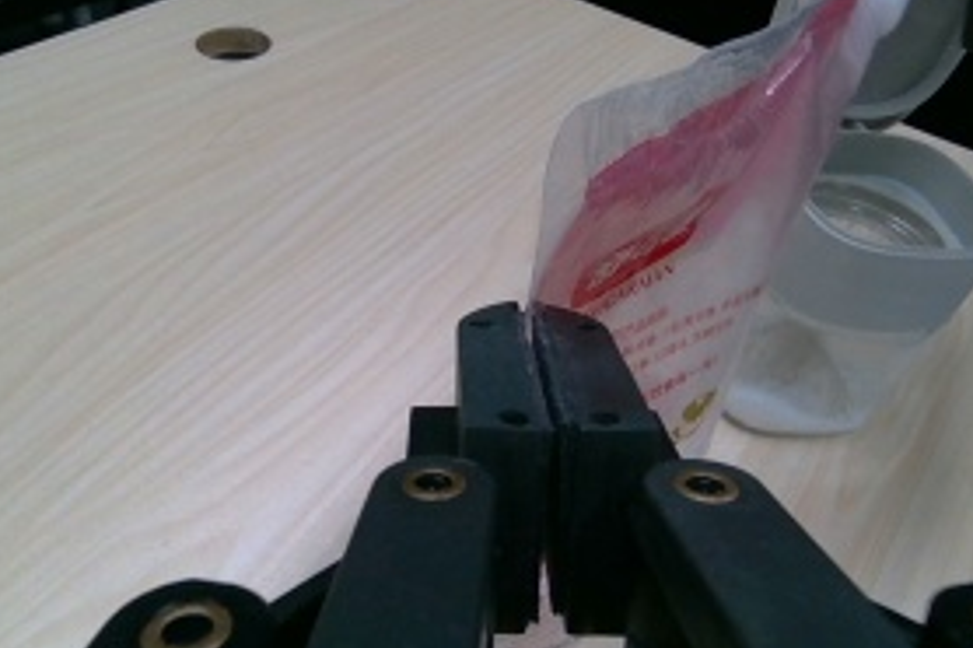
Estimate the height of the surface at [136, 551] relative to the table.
~0.0 cm
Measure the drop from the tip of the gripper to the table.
~16.2 cm
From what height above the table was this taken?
~24.5 cm
